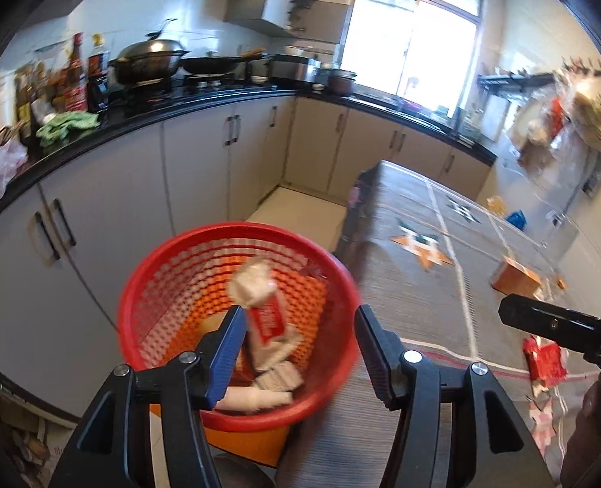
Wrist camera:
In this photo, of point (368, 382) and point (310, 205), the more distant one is point (310, 205).
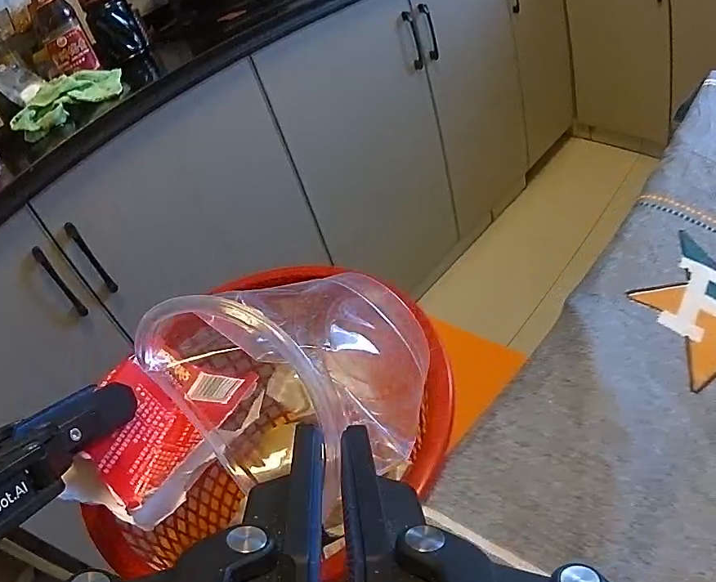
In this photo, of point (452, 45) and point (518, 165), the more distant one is point (518, 165).
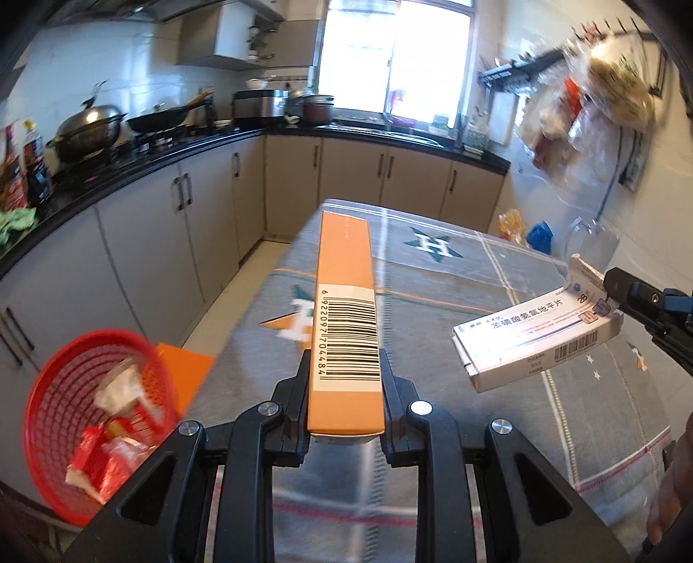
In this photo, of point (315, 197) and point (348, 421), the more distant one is point (315, 197).
